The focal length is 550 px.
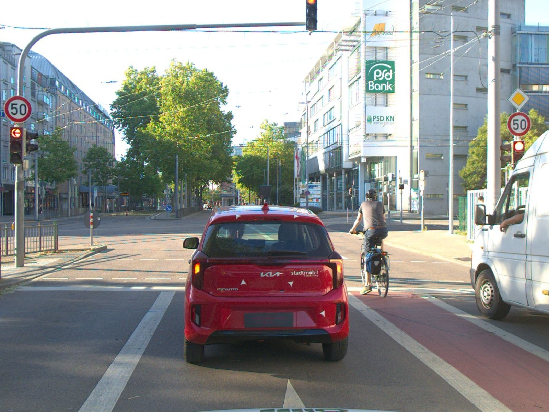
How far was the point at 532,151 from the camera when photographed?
711cm

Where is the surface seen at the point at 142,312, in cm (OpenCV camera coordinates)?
(-185, 143, 779)

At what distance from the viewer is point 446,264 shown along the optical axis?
49.2 feet

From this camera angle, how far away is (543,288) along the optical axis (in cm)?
657

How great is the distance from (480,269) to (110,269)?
8195 mm

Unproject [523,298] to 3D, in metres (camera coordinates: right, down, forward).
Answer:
(3.18, 1.12, 7.08)

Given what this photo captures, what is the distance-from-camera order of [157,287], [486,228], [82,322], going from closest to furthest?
1. [82,322]
2. [486,228]
3. [157,287]

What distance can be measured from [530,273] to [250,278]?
3840 millimetres

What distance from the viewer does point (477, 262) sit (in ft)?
27.7

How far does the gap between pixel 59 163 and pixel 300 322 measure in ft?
205

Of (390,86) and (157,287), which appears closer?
(157,287)

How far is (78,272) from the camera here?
12140 mm

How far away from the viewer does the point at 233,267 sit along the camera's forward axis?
5.05m

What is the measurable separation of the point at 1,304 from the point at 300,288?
214 inches

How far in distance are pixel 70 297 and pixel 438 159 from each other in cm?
5815

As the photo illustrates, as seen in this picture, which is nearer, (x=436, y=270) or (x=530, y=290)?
(x=530, y=290)

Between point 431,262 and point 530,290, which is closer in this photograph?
point 530,290

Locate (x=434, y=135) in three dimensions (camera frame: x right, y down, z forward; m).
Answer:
(18.12, -7.64, 62.46)

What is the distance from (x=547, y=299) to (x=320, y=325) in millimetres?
3118

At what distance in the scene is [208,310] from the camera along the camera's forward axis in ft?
16.5

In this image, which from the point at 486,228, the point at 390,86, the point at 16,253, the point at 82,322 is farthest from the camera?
the point at 390,86

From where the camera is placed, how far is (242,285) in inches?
199

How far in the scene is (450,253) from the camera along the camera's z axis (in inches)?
686
